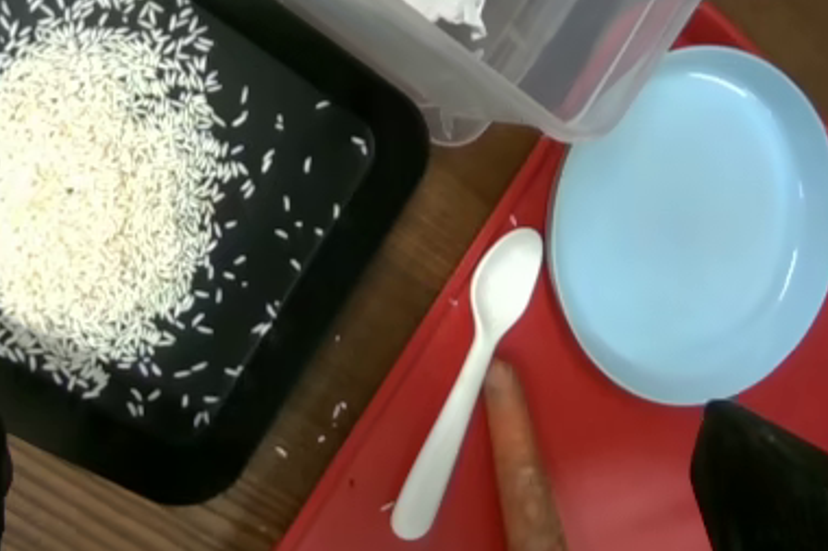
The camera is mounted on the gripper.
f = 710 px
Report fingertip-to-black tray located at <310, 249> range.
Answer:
22.7cm.
